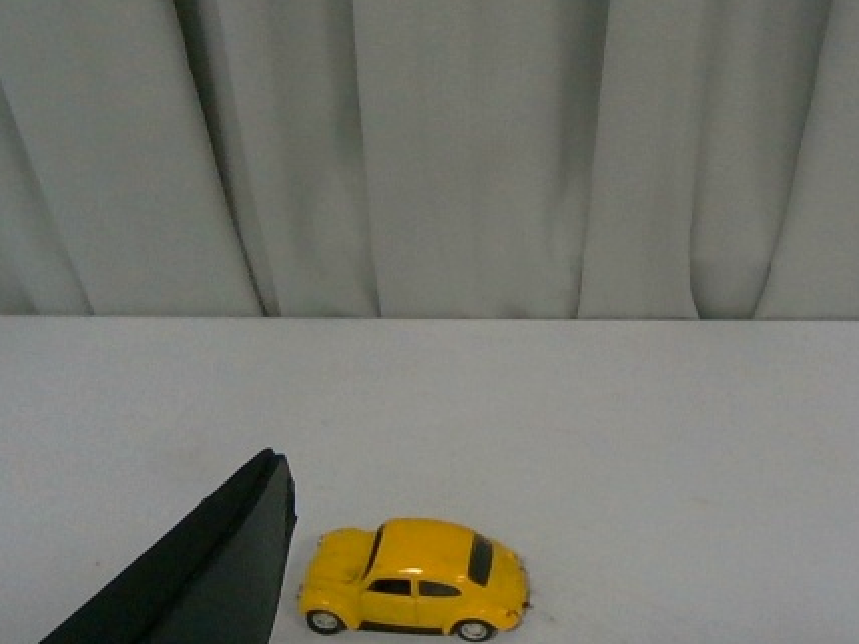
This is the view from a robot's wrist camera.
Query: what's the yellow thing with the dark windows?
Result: It's a toy car shaped like a classic Beetle.
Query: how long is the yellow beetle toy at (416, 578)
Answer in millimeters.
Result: It's 103 mm long.
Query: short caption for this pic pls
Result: Yellow toy car on a white surface
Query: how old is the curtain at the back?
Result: I can't tell the curtain's age from a photo.
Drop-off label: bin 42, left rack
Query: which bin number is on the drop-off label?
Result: Bin 42
